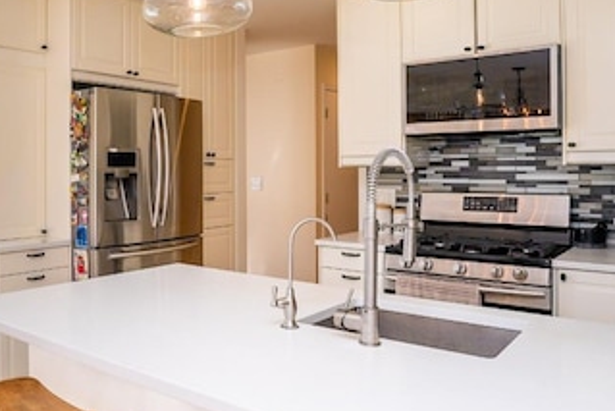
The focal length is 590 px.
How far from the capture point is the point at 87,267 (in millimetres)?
3361

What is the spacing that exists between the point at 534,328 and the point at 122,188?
253cm

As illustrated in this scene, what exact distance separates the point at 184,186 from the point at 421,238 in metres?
1.55

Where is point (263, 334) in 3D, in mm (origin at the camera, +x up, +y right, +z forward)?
(-335, -126, 1556)

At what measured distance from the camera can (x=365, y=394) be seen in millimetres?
1193

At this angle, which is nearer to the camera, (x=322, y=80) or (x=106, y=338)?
(x=106, y=338)

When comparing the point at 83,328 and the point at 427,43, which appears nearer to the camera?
the point at 83,328

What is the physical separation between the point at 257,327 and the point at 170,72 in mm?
2793

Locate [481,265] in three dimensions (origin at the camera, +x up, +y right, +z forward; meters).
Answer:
(-0.28, 0.80, 3.06)

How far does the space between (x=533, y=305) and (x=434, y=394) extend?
1895mm

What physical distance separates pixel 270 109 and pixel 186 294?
3.82m

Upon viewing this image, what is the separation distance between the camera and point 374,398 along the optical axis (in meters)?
1.18

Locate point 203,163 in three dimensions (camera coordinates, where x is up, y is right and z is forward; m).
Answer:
(0.32, -0.79, 4.27)

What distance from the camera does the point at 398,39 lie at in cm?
354

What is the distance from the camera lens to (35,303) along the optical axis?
1780mm

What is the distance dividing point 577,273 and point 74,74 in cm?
280

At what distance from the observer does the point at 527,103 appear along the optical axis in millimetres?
3218

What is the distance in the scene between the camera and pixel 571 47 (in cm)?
316

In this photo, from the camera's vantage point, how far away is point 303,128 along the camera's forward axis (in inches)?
212

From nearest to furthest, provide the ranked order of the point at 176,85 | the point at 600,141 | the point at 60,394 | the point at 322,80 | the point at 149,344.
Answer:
1. the point at 149,344
2. the point at 60,394
3. the point at 600,141
4. the point at 176,85
5. the point at 322,80

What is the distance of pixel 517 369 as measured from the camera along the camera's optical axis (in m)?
1.37

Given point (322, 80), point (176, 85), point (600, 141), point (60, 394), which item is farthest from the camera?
point (322, 80)
